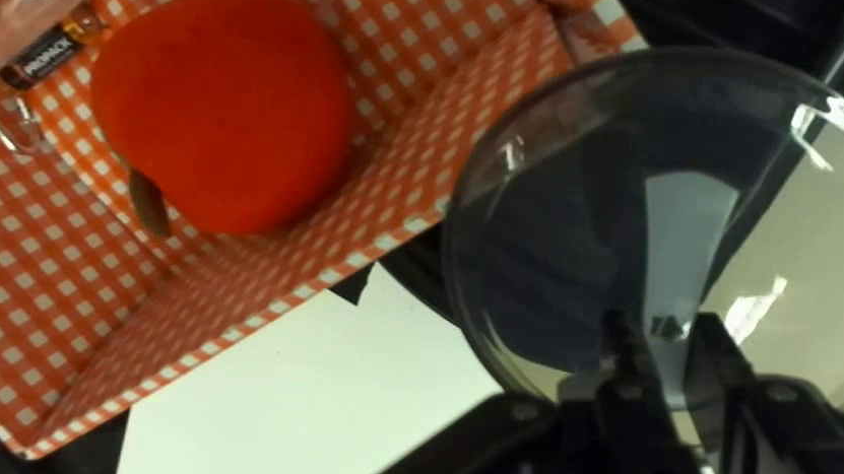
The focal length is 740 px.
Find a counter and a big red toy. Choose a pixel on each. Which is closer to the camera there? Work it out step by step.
Counter: at (314, 385), depth ≈ 39.5 cm
Big red toy: at (224, 111), depth ≈ 22.3 cm
Compare the depths: 22.3 < 39.5
Closer: big red toy
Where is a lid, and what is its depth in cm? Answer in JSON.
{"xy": [570, 244], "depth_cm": 17.0}
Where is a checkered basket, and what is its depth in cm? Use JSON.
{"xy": [427, 158], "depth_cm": 21.3}
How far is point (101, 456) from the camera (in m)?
1.72
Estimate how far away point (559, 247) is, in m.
0.17
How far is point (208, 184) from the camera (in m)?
0.23
